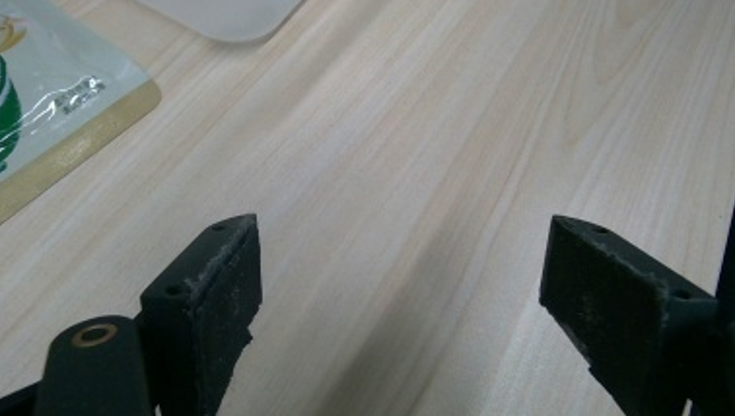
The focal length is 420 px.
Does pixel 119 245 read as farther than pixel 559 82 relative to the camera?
No

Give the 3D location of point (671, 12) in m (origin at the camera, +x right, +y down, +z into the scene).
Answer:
(0.155, -0.099, 0.215)

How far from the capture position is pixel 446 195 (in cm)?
15.7

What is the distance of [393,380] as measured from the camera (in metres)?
0.129

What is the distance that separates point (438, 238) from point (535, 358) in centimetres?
5.0

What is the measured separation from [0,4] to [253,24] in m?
0.095

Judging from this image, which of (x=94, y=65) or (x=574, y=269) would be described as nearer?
(x=574, y=269)

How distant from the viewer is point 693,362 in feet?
0.217

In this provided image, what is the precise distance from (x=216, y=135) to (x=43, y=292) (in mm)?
74

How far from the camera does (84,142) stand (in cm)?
14.7

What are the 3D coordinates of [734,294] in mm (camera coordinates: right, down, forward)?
(185, 44, 211)

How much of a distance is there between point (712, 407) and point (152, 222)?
148mm

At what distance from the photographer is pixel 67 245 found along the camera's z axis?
5.27 inches

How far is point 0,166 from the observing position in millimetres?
136

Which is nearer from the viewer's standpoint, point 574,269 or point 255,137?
point 574,269

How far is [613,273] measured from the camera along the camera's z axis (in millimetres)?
75

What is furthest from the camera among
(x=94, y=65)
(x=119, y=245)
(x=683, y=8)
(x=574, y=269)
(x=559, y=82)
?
(x=683, y=8)

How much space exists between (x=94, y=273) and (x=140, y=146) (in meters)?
0.047

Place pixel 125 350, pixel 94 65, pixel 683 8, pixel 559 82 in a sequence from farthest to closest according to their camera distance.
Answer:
1. pixel 683 8
2. pixel 559 82
3. pixel 94 65
4. pixel 125 350

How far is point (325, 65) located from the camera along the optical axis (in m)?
0.176

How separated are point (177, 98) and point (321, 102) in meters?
0.055

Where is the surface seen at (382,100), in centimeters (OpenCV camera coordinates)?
(0.6, -4.4, 17.2)

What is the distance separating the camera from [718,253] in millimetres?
161
